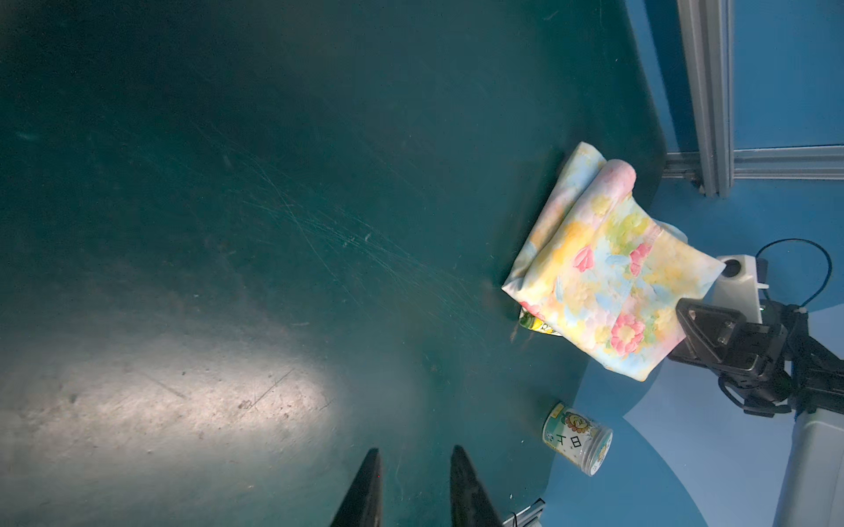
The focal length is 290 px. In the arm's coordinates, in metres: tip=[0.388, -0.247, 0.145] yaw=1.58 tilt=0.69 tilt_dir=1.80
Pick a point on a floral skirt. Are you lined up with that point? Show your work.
Floral skirt: at (607, 282)
Where the gripper would land if lowered straight down: (286, 313)
Offset right in the image ~ 0.338 m
Offset up in the image ~ -0.032 m, ignoring height (the point only appears above the landing spot because of the viewpoint)
Image right, in the arm's axes = (cos(yaw), sin(yaw)) = (cos(1.58), sin(1.58)) = (-0.009, 1.000)
Image up, in the arm's axes = (-sin(yaw), cos(yaw)) = (-1.000, -0.009)
Move = offset right * image right + offset up * image up = 0.338 * (-0.009, 1.000) + (-0.032) * (-1.000, -0.009) = (0.029, 0.338) m
Goal = tip + move = (0.388, -0.247) + (0.029, 0.338) = (0.417, 0.091) m
Distance to move = sqrt(0.029**2 + 0.338**2) = 0.339 m
Lined up (within 0.02 m)? 0.339 >= 0.02, so no
